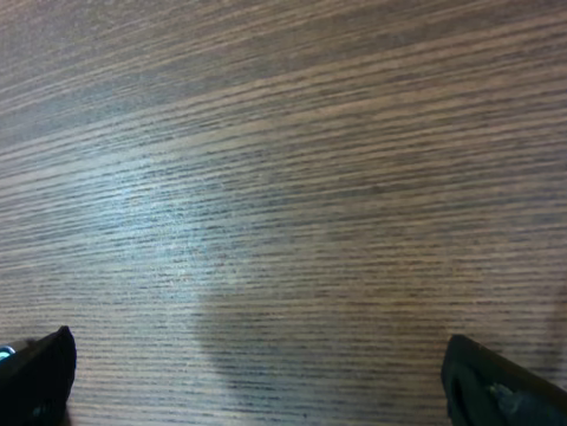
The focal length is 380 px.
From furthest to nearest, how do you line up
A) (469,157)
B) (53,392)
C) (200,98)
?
(200,98) > (469,157) > (53,392)

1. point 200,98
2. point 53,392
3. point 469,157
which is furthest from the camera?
point 200,98

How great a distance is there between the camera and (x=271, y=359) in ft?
0.382

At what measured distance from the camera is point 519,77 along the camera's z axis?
100 millimetres

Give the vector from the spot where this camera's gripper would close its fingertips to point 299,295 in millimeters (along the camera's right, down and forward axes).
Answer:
(11, -10, 20)

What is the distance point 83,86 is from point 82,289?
7.7 centimetres

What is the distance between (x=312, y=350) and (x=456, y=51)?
0.302ft

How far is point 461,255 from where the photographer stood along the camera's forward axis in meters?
0.103

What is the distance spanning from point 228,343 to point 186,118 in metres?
0.075

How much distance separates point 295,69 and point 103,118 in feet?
0.243

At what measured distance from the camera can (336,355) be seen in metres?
0.111

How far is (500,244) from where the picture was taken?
0.100 metres

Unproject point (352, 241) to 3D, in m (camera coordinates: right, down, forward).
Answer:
(0.020, 0.008, 0.111)

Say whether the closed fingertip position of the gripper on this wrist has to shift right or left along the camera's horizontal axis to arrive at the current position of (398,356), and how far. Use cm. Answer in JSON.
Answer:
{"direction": "right", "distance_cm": 3.7}

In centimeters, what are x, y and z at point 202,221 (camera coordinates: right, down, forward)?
(-2.7, 0.3, 12.5)

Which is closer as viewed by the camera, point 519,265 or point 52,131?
point 519,265

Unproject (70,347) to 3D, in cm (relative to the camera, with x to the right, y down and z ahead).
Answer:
(-5.2, 3.3, 9.0)

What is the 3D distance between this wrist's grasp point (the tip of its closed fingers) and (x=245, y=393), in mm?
33

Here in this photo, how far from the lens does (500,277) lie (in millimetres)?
100

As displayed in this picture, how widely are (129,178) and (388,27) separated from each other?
0.317 feet

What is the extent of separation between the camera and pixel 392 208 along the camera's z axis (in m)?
0.108

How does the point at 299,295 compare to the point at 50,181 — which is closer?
the point at 299,295

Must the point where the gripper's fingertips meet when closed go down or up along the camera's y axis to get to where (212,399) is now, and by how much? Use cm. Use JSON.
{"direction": "down", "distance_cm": 2.5}

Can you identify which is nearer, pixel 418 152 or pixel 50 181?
pixel 418 152

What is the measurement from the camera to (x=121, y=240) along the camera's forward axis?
0.134m

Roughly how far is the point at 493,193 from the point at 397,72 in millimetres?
41

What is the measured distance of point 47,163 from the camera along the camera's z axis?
0.145 m
